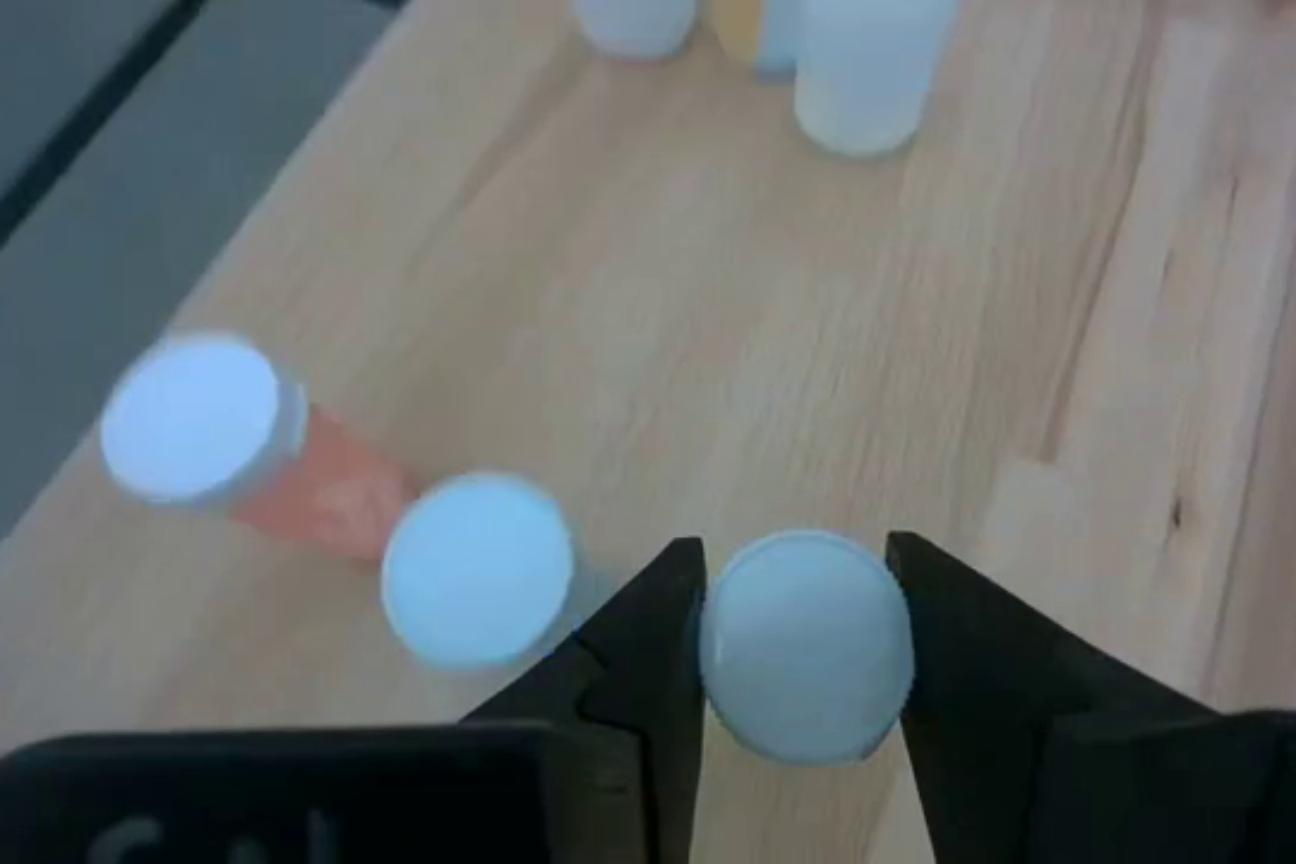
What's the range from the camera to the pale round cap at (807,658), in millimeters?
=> 87 millimeters
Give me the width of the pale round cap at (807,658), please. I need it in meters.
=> 0.024 meters
